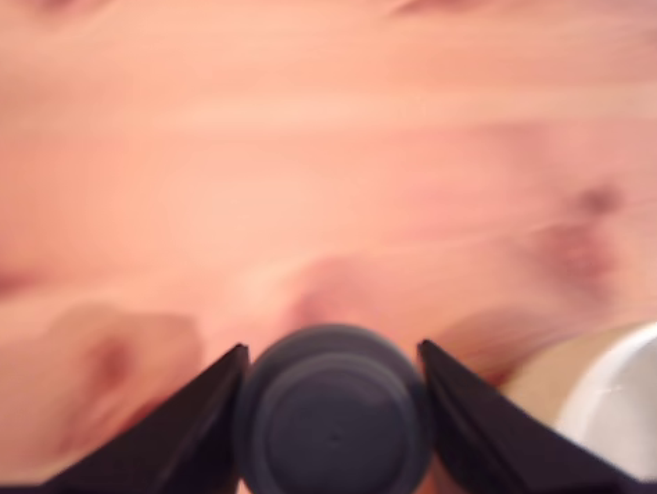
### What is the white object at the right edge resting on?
A wooden surface

### From the camera, how far is the grey coffee capsule @ [331, 426] in inches?
3.8 inches

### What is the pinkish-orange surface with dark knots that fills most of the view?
It is a wooden surface, such as a tabletop.

### For this image, is the spot at [153, 490] less than 2 inches away from the camera?
no

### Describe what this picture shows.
A blurry close-up shows a dark round object between two black gripper fingers above a knotty wooden surface, with part of a white, rounded object at the lower right.

### For this photo, is the spot at [107, 9] or the spot at [514, 258] closer to the camera?
the spot at [107, 9]

